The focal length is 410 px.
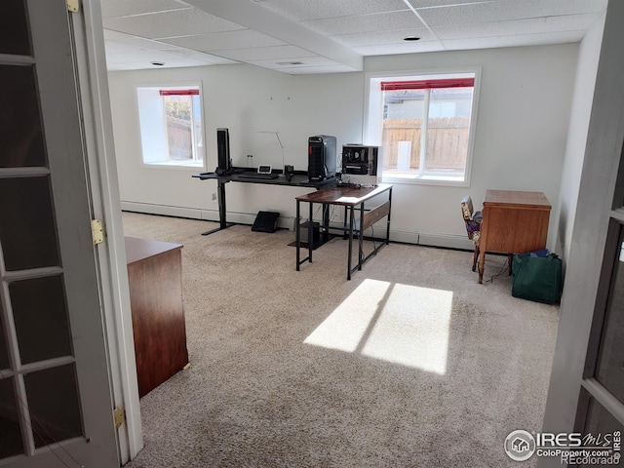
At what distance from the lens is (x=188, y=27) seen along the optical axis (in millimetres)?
3148

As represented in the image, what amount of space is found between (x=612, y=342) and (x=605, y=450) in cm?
26

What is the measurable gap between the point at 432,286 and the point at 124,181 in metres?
5.45

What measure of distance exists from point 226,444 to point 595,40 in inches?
152

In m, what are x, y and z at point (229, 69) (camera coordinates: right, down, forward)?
(-1.16, -2.32, 5.84)

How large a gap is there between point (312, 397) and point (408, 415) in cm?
52

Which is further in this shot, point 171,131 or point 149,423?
point 171,131

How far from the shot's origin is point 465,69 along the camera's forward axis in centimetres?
467

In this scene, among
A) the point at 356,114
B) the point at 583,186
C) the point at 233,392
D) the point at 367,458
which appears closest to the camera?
the point at 583,186

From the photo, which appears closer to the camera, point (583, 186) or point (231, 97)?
point (583, 186)

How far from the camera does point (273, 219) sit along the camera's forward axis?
19.4ft

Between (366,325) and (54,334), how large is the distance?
2.16 meters

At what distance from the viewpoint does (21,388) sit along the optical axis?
1505 millimetres

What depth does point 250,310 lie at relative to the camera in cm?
341

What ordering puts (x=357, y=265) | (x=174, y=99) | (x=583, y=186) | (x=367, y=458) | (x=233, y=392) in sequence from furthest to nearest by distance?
(x=174, y=99), (x=357, y=265), (x=233, y=392), (x=367, y=458), (x=583, y=186)

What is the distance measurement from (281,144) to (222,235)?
151 cm

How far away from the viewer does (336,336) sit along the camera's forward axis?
2994 mm

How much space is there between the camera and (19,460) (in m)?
1.56

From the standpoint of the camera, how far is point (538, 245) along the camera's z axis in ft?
12.3

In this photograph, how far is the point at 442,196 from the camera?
201 inches

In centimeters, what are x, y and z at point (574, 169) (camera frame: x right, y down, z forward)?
(226, -56, 356)

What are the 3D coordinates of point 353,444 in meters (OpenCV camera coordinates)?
(0.20, 1.00, 1.97)
